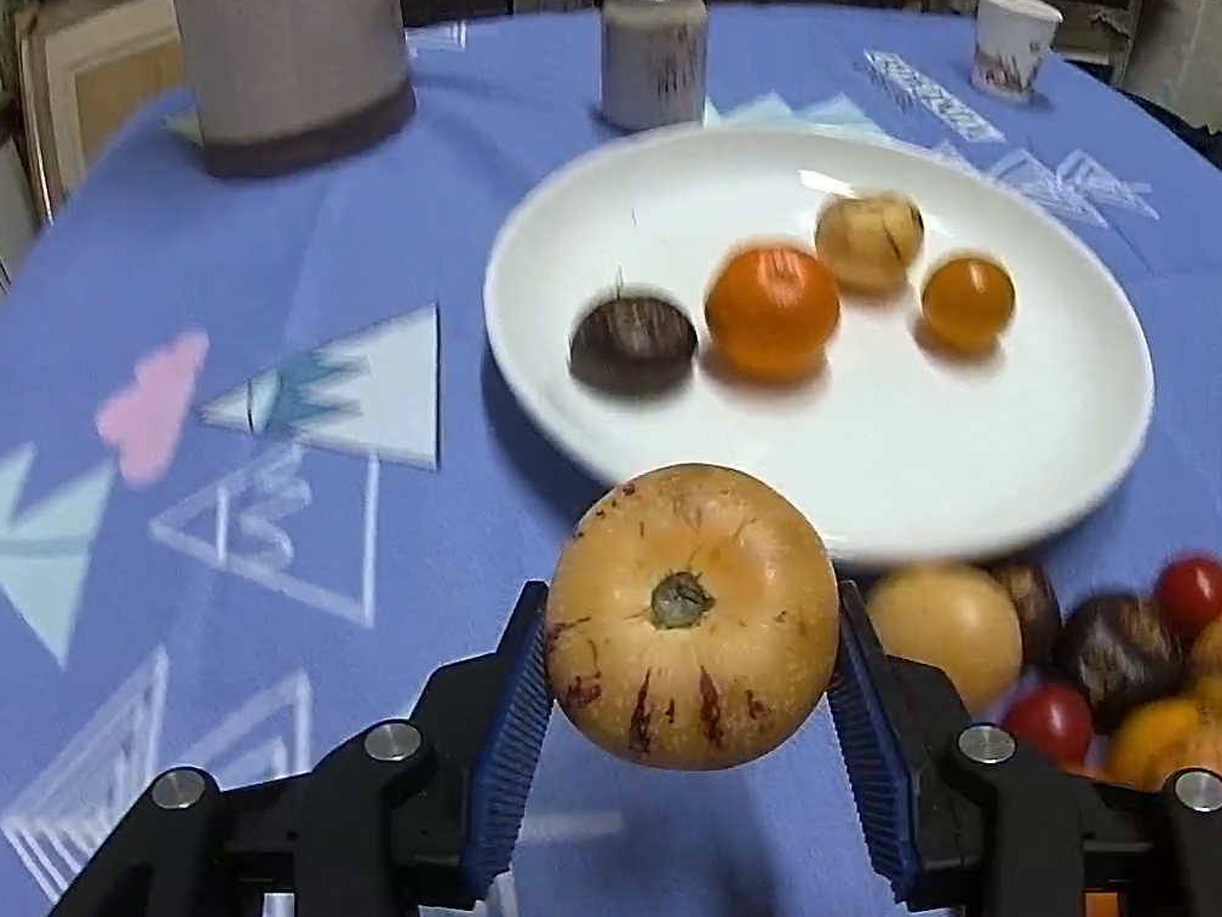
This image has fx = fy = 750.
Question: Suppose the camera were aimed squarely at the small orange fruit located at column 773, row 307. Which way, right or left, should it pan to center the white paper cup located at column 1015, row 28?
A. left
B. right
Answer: B

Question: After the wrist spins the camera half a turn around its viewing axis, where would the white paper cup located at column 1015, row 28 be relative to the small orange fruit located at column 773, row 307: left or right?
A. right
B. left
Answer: B

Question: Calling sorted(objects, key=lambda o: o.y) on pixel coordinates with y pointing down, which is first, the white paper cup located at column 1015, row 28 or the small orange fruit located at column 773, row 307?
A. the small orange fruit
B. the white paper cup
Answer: B

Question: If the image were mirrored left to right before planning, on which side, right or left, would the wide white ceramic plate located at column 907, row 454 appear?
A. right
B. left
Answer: B

